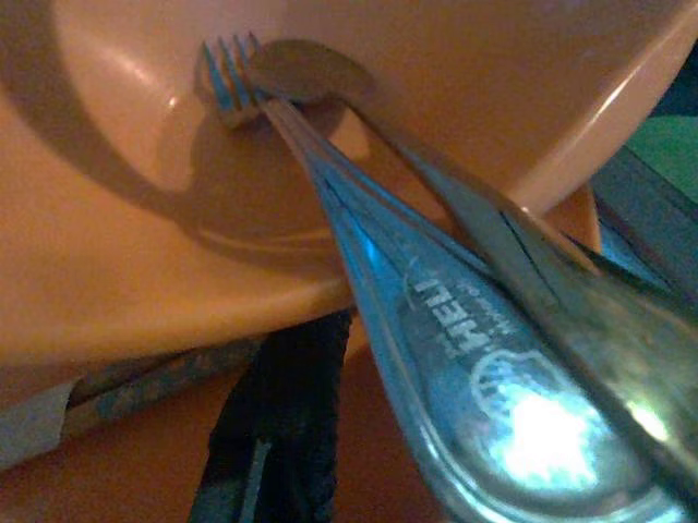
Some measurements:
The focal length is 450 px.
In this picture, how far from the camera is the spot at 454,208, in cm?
Roughly 6.8 centimeters.

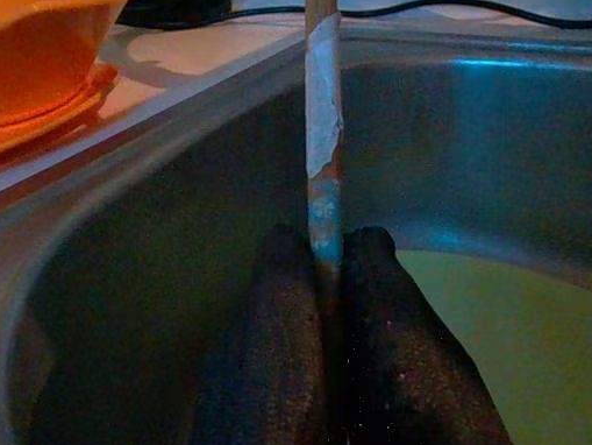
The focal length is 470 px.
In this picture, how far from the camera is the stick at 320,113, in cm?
Roughly 9.6 centimeters.

